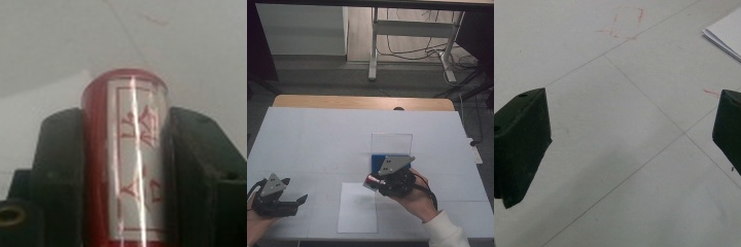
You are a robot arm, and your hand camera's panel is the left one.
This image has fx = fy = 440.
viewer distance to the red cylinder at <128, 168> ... 8.9 cm
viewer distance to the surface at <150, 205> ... 8.7 cm
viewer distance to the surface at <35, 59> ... 24.1 cm
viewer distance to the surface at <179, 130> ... 9.2 cm
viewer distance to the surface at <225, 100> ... 24.3 cm
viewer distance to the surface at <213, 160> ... 8.0 cm
